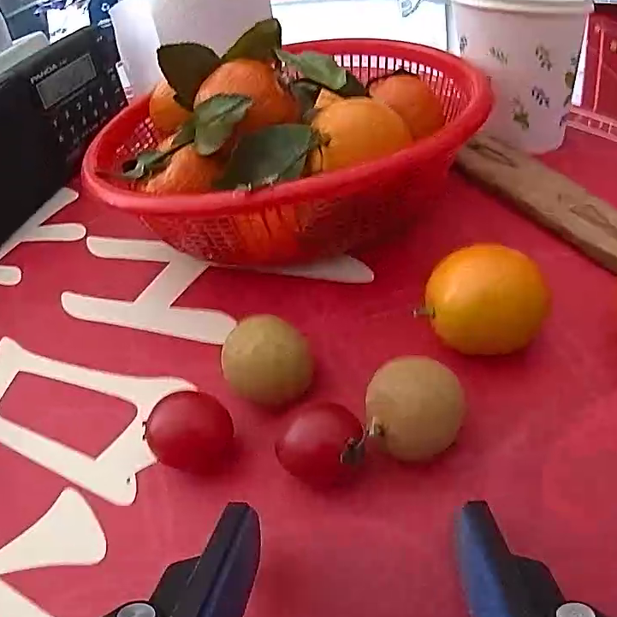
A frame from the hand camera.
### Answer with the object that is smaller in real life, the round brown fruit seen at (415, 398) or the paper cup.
round brown fruit

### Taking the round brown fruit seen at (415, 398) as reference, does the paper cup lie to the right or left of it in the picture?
right

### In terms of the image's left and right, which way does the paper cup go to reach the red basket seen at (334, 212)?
left

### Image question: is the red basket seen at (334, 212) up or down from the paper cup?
down

